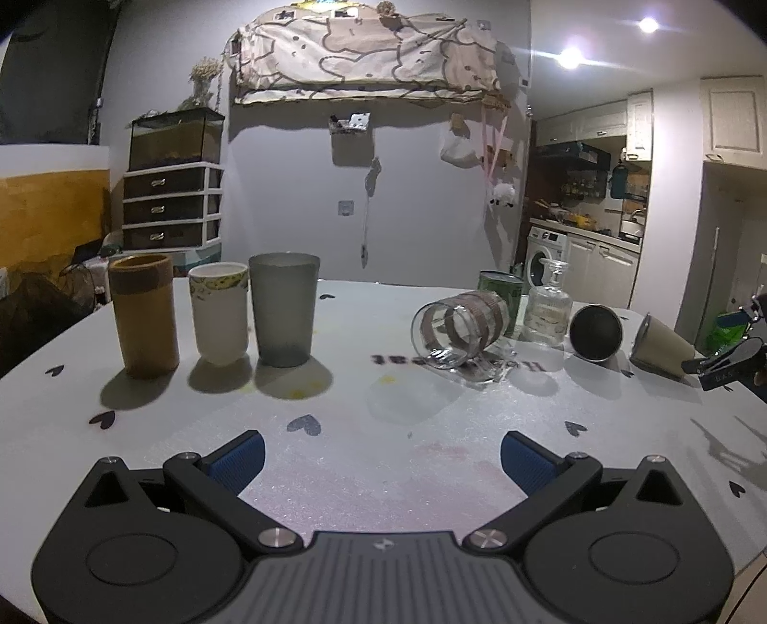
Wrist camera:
(1) Is the white cup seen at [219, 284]'s pixel x-coordinate less than half the image width?
Options: yes | no
Solution: yes
(2) To put the white cup dead centre, is aiming the camera a bit more to the right the correct fix?
Options: yes | no
Solution: no
